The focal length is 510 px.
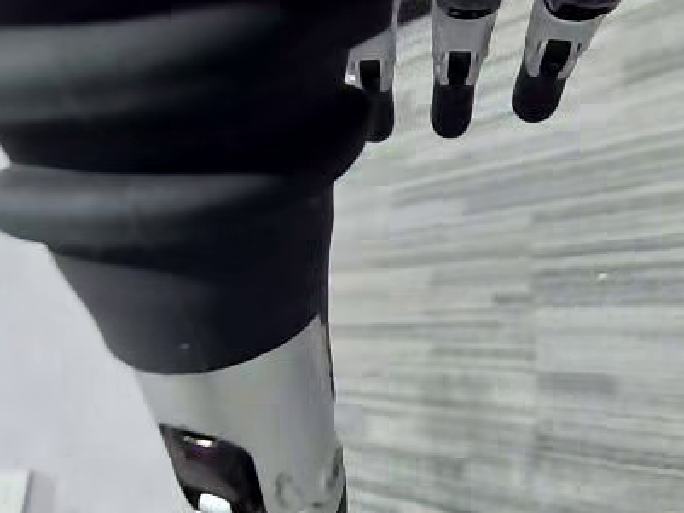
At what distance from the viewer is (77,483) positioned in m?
0.791

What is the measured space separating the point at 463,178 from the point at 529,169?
0.356 ft

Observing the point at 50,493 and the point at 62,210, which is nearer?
the point at 62,210

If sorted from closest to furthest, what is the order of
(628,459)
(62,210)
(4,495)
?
(62,210) < (628,459) < (4,495)

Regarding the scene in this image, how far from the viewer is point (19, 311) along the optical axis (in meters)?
0.759

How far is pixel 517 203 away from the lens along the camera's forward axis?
0.717m

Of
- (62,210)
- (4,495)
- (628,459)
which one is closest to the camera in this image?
(62,210)

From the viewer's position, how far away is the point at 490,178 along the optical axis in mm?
758

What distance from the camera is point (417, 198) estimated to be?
2.779 feet

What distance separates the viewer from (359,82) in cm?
16.0

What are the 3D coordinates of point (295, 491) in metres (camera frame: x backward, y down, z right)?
(-0.086, 0.038, -0.007)

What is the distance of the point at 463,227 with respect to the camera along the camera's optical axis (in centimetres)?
77.2

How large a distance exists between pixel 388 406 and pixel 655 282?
41.6 cm

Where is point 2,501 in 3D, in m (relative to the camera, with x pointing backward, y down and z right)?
(-0.721, 0.323, -0.446)

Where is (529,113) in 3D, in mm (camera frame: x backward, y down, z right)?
(-173, -50, 65)

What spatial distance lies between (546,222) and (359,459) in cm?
45.7

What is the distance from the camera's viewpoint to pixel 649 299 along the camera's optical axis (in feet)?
1.896

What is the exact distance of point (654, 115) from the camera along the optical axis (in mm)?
614

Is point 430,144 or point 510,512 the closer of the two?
point 510,512

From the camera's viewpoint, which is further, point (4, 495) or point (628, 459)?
point (4, 495)

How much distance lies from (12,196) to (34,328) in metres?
0.823

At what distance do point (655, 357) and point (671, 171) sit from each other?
221 millimetres

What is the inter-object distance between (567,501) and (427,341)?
27.2 centimetres
